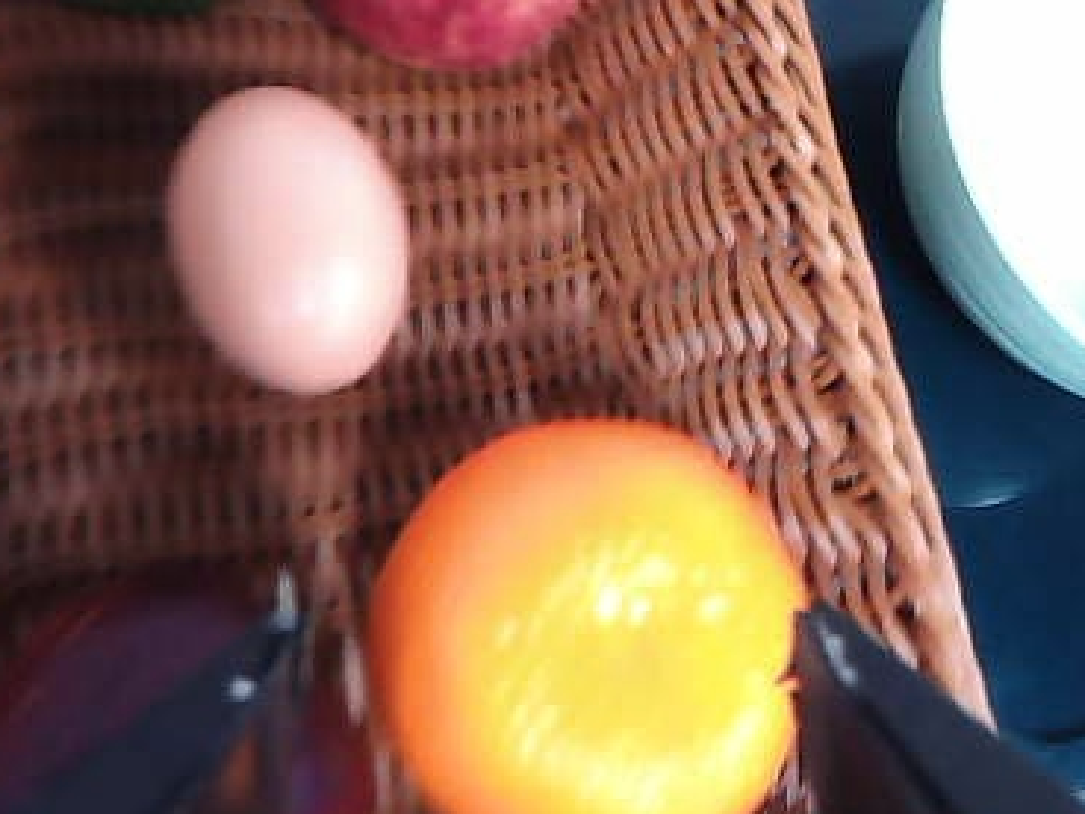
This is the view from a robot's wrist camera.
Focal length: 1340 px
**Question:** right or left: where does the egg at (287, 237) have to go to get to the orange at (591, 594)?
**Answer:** Right.

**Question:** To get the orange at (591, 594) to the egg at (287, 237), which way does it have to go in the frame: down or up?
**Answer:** Up.

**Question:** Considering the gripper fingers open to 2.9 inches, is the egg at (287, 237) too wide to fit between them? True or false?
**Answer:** False.

